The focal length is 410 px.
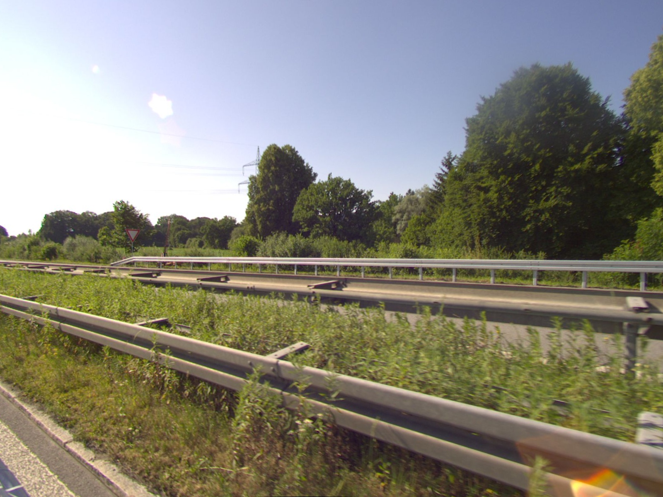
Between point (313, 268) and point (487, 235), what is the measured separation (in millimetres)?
23430

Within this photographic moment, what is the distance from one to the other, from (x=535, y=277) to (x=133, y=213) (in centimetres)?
3888

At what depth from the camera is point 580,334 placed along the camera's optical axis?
293cm

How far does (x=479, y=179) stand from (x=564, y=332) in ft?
132

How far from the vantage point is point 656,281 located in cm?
1408

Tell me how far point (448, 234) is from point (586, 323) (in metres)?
44.6

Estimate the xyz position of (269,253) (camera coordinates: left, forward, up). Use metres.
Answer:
(3.57, 23.54, -0.28)

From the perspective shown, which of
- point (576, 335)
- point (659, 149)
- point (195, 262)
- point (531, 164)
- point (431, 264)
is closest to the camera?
point (576, 335)

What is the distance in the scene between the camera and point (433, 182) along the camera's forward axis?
59729 mm

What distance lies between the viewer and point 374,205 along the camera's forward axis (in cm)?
7860

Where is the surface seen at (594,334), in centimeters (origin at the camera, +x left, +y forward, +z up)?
(-180, 296, -58)

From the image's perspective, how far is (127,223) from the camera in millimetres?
41138

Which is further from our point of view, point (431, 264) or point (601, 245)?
point (601, 245)

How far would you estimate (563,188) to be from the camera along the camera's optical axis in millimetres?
35300

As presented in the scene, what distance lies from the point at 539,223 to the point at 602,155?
722cm

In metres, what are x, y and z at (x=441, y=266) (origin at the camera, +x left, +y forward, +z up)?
(-3.99, 15.42, -0.65)

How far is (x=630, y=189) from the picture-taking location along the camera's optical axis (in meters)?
34.1

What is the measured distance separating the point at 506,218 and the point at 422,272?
22376 millimetres

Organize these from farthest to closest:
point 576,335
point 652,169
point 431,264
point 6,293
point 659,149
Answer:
point 652,169
point 659,149
point 431,264
point 6,293
point 576,335

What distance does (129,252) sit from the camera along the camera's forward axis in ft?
138

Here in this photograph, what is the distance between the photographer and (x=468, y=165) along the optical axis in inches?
1680

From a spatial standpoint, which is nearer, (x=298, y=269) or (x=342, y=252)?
(x=342, y=252)

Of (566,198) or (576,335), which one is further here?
(566,198)
